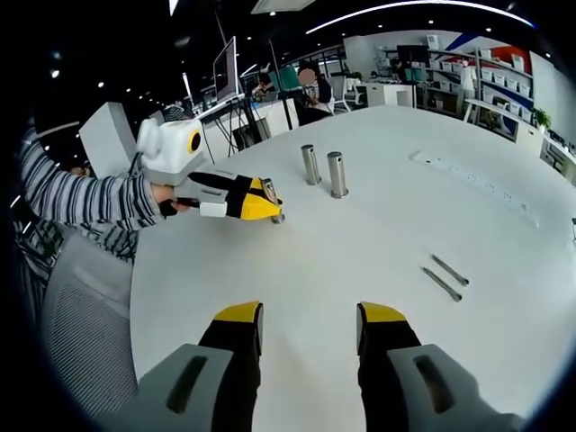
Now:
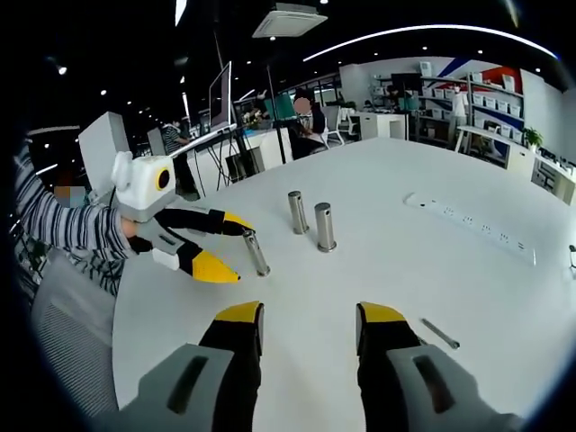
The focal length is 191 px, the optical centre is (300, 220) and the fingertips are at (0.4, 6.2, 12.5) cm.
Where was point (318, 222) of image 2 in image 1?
[331, 169]
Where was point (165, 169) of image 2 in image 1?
[196, 132]
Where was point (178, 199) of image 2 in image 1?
[205, 162]
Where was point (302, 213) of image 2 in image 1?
[315, 165]
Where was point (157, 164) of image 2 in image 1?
[189, 127]
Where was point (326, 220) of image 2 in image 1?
[338, 167]
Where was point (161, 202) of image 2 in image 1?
[191, 164]
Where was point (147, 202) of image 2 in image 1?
[180, 166]
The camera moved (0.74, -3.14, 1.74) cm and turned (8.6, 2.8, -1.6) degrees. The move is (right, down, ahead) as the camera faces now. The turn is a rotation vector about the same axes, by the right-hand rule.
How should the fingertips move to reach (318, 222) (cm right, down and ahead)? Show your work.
Match in image 1: (331, 169)
Lens distortion: too large to triangulate
Depth ≈ 23.3 cm
Right of the camera = (x - centre x) * depth / focal length = (318 - 300) * 23.3 / 191 = 2.2 cm
Down from the camera = (y - centre y) * depth / focal length = (222 - 220) * 23.3 / 191 = 0.2 cm
Offset = (right, down, depth) - fingertips = (2.2, 0.2, 23.3) - (0.4, 6.2, 12.5) = (1.8, -6.0, 10.8) cm
If I closed now, would that point be between the fingertips? no
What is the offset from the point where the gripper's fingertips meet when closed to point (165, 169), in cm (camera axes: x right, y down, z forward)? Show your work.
Match in image 1: (196, 132)
Lens distortion: too large to triangulate
Depth ≈ 16.9 cm
Right of the camera ≈ -15.1 cm
Down from the camera ≈ -5.7 cm
Offset = (right, down, depth) - fingertips = (-15.1, -5.7, 16.9) - (0.4, 6.2, 12.5) = (-15.5, -11.9, 4.4) cm
If I closed now, would that point be between the fingertips? no
